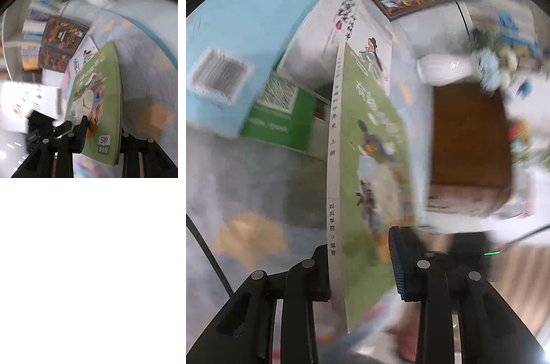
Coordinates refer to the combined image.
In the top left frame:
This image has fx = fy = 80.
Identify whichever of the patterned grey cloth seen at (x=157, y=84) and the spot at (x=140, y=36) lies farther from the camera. spot at (x=140, y=36)
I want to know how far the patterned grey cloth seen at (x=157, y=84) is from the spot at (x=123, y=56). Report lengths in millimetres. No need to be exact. 88
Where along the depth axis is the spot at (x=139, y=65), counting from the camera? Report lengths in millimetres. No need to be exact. 116
